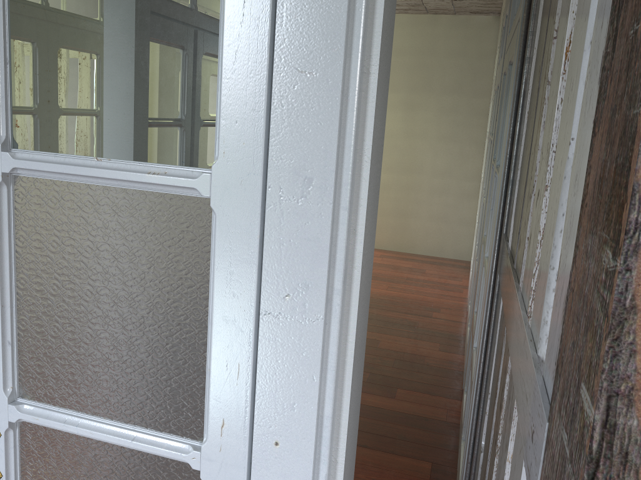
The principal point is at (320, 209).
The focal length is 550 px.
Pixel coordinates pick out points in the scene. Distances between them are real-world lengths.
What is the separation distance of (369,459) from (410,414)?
1.76ft

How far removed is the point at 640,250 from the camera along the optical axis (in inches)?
15.5

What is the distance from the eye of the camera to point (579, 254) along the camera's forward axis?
54cm

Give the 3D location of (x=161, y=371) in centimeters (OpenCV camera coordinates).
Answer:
(-25, 26, 87)

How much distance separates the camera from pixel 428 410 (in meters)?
3.32

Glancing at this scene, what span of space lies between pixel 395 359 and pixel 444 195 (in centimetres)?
339

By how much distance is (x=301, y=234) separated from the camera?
74cm

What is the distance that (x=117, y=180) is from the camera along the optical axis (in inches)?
32.8

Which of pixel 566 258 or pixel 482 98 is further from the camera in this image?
pixel 482 98

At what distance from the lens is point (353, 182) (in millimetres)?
744

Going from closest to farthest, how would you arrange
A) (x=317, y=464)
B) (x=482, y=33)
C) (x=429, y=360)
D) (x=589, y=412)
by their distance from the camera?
(x=589, y=412), (x=317, y=464), (x=429, y=360), (x=482, y=33)

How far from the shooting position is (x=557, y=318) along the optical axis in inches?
26.0

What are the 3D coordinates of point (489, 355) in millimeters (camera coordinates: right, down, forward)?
(521, 452, 1711)

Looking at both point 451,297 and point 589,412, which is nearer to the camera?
point 589,412

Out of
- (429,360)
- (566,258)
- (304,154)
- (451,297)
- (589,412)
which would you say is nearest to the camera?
(589,412)

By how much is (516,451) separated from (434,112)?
20.6 feet

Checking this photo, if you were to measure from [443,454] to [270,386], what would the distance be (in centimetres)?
245

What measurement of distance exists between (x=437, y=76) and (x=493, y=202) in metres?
4.68

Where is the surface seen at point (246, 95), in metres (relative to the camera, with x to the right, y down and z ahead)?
(-0.10, -0.15, 0.75)

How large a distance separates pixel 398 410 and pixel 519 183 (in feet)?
7.47

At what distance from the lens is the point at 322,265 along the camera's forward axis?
2.44 feet

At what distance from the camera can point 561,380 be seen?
56 centimetres

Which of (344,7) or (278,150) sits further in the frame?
(278,150)
